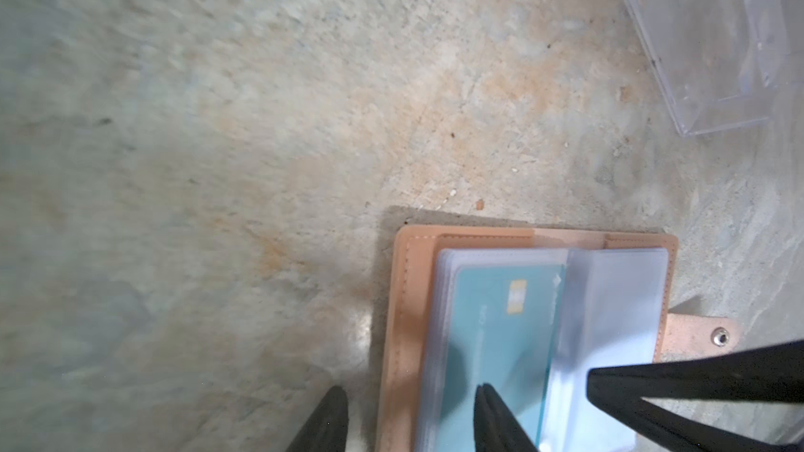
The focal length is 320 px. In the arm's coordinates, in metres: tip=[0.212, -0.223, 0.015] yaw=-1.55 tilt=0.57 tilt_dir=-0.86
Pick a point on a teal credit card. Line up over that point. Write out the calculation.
Teal credit card: at (503, 299)
Where the gripper would land: (392, 382)
Gap right in the image ≈ 0.043 m
Gap up in the image ≈ 0.021 m
Image right, in the arm's axes = (cos(yaw), sin(yaw)) = (cos(-1.55), sin(-1.55)) = (0.021, -1.000)
Image up, in the arm's axes = (-sin(yaw), cos(yaw)) = (1.000, 0.021)
Move = gap right · image right + gap up · image up = 0.043 · (0.021, -1.000) + 0.021 · (1.000, 0.021) = (0.022, -0.043) m
New position = tip + move = (0.212, -0.223) + (0.022, -0.043) = (0.234, -0.266) m
Length of the move = √(0.022² + (-0.043)²) = 0.048 m
Lined up before moving (within 0.02 m)? 0.048 ≥ 0.02, so no
